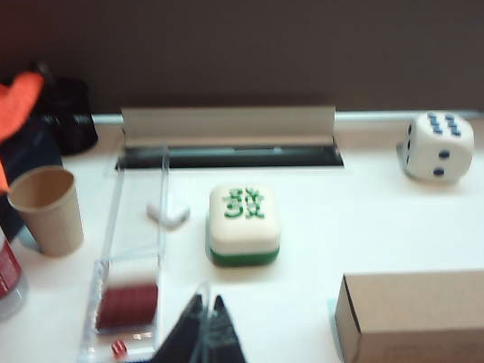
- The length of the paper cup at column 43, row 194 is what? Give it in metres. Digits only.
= 0.111
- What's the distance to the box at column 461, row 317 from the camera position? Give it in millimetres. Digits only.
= 381
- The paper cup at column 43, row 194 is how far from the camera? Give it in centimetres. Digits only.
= 50.7
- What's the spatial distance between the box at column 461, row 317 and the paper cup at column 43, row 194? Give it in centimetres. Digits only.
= 47.7
